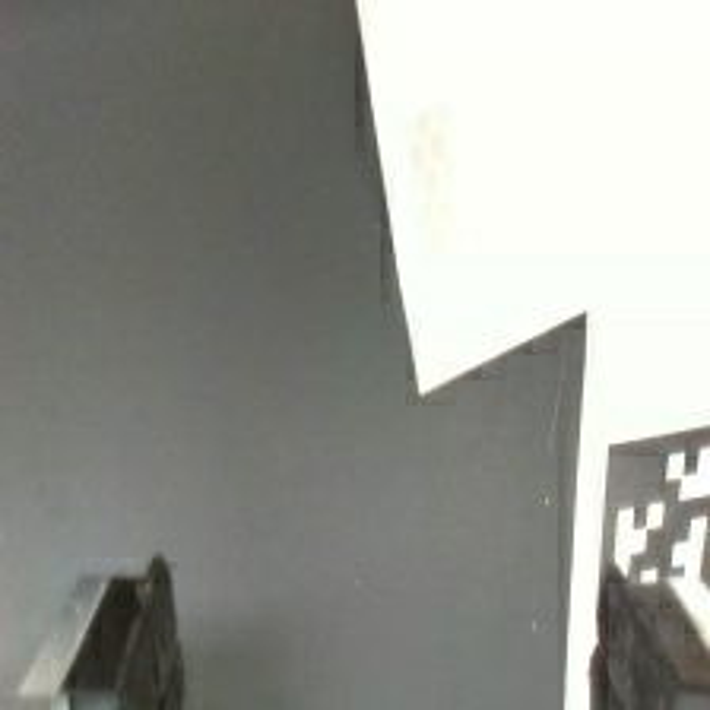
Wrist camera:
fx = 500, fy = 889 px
farther item, the spot at (381, 87) vs the spot at (251, 438): The spot at (251, 438)
viewer distance to the spot at (248, 103): 15.6cm
camera-to-spot at (264, 366) distance: 17.6cm
less depth (the spot at (473, 654) vs the spot at (670, 141)): The spot at (670, 141)
